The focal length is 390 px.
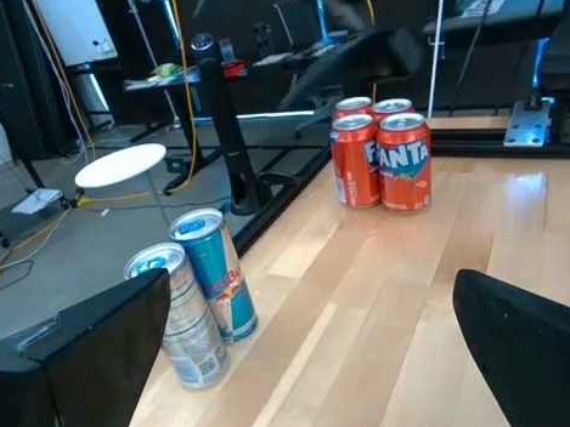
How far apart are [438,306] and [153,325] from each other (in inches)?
14.03

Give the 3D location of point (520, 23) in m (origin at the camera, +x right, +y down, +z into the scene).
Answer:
(0.517, -0.418, 0.891)

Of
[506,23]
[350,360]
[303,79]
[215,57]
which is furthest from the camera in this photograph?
[215,57]

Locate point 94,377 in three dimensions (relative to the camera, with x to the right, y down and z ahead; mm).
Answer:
(-35, 30, 69)

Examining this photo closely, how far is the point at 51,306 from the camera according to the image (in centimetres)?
217.7

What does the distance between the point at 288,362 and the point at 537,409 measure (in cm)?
31.3

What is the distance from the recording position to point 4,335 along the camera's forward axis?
2035 mm

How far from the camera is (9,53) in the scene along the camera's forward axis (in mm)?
4021

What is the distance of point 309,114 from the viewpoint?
3927mm

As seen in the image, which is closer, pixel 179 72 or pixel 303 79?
pixel 303 79

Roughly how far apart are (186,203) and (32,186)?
2167 mm

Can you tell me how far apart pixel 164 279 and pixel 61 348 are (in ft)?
0.136

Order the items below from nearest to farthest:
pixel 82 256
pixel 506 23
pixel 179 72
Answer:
pixel 506 23 → pixel 82 256 → pixel 179 72

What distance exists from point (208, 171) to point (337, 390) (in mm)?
3231

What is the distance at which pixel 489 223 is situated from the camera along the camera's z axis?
49.2 cm

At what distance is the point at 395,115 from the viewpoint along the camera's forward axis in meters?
0.519

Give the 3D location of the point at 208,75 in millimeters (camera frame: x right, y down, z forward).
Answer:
(-468, -839, 2380)

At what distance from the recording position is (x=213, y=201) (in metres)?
2.904

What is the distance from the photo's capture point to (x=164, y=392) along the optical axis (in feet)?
1.202

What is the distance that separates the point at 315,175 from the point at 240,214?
77.67 inches

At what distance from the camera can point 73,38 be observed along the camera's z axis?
4.847 metres

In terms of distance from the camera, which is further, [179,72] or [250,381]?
[179,72]
